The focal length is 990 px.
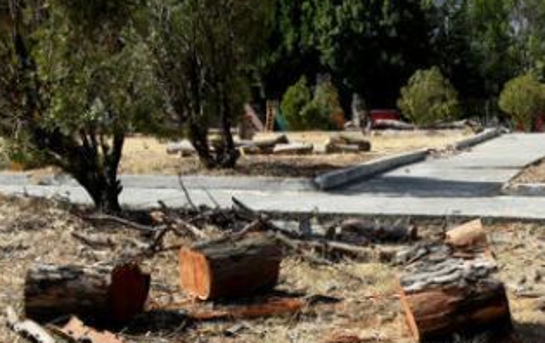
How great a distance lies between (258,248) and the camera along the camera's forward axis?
758 centimetres

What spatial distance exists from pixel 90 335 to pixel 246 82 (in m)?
11.7

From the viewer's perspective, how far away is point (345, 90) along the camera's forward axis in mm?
41497

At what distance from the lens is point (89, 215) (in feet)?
36.9

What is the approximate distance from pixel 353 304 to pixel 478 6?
40.3 metres

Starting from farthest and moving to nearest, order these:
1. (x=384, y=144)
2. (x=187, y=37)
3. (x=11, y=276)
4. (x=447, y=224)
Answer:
(x=384, y=144) → (x=187, y=37) → (x=447, y=224) → (x=11, y=276)

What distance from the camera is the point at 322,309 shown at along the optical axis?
729 centimetres

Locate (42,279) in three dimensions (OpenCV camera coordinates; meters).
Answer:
(-1.52, 0.73, 6.89)

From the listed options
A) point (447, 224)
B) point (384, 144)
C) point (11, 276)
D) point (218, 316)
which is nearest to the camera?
point (218, 316)

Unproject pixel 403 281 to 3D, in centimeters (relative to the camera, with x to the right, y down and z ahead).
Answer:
(83, 70, 625)

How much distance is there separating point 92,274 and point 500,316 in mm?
2782

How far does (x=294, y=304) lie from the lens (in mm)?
7304

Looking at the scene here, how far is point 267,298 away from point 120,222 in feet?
12.7

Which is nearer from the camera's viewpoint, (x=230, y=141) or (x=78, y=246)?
(x=78, y=246)

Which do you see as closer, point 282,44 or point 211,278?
point 211,278

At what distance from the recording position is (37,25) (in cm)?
1167

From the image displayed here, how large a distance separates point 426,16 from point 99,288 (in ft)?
117

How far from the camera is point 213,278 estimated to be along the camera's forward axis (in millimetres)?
7401

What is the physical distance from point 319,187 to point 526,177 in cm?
338

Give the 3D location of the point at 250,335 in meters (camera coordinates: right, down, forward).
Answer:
(-0.15, 1.10, 6.69)

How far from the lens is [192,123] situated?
1711cm

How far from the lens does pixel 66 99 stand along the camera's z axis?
1099 centimetres
